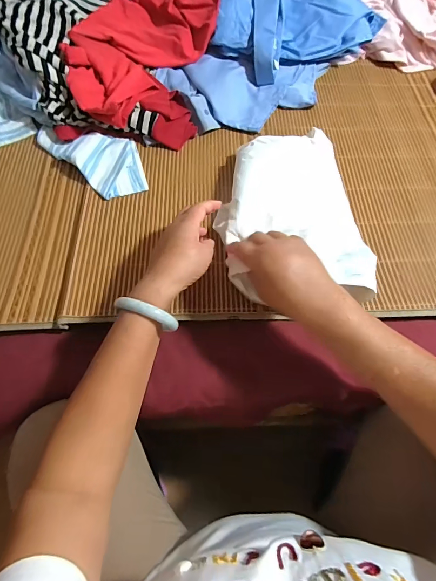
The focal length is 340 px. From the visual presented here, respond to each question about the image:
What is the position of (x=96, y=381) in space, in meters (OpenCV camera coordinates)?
(-0.121, 0.089, 0.347)

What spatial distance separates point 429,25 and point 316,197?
55.0cm

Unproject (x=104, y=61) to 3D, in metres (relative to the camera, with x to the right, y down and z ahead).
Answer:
(-0.196, -0.396, 0.560)

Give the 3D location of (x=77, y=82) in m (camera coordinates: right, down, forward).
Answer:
(-0.229, -0.341, 0.531)

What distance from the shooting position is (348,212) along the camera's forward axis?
19.61 inches

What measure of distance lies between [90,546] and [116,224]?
0.381 metres

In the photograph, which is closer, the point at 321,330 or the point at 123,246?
the point at 321,330

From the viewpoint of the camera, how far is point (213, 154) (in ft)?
1.891

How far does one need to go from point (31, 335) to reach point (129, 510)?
0.246 meters

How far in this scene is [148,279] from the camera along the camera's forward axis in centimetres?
37.5

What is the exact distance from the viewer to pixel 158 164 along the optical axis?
0.563 meters

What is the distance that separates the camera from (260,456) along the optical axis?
74.0cm

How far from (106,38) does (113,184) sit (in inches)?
11.47

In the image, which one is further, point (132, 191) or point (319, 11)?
point (319, 11)

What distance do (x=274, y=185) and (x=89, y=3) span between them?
0.533m

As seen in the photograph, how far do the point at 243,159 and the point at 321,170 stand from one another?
0.123 m

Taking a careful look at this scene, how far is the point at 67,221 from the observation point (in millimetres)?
507

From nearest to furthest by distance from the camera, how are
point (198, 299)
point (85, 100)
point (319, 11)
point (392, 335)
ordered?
point (392, 335) → point (198, 299) → point (85, 100) → point (319, 11)

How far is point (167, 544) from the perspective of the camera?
442 mm

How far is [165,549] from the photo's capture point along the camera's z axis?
436 millimetres

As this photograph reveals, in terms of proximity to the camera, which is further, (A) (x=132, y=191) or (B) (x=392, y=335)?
(A) (x=132, y=191)

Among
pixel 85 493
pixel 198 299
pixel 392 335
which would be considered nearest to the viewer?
pixel 85 493

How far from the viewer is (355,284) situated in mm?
422
